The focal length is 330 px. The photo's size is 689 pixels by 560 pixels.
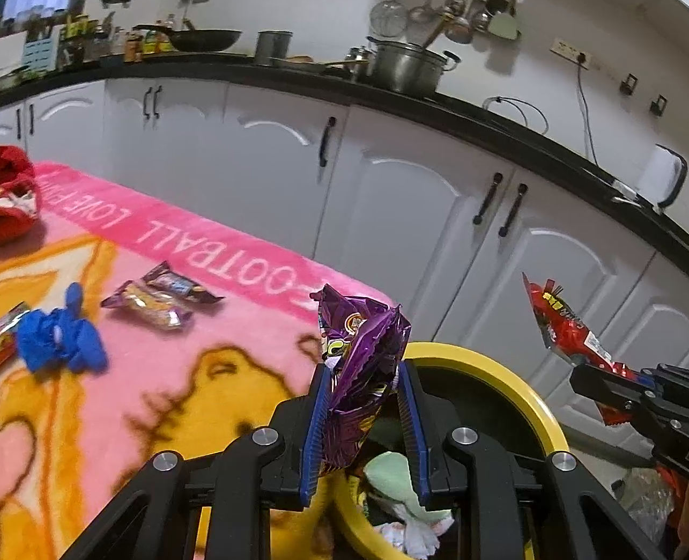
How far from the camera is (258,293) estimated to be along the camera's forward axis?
302mm

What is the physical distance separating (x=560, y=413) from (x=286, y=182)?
41.16 inches

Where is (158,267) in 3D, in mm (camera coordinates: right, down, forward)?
(-175, -14, 276)

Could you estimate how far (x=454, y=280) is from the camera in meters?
0.77

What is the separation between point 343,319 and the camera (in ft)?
0.43

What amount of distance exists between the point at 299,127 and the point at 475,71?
0.71m

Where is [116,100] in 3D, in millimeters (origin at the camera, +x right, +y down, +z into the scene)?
(-990, -784, 1015)

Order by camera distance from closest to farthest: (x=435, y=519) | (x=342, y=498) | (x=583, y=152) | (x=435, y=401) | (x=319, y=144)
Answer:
(x=435, y=401) < (x=342, y=498) < (x=435, y=519) < (x=319, y=144) < (x=583, y=152)

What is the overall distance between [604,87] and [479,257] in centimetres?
87.3

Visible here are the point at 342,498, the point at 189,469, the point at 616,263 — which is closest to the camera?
the point at 189,469

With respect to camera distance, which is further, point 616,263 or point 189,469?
point 616,263

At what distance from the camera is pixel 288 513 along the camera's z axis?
150 mm

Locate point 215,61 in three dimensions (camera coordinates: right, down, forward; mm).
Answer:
(-483, -810, 958)

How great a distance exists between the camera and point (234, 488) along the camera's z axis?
0.196ft

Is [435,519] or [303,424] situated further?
[435,519]

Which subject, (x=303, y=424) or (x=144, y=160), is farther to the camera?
(x=144, y=160)

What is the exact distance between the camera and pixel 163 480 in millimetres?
58

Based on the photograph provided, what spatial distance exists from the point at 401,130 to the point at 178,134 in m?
0.77

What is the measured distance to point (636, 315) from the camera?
56.7 centimetres

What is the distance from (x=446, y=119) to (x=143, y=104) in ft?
3.58

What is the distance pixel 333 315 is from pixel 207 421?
0.13m

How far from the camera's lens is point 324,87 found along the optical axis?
677 millimetres

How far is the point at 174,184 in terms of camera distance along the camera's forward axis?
106.0 cm
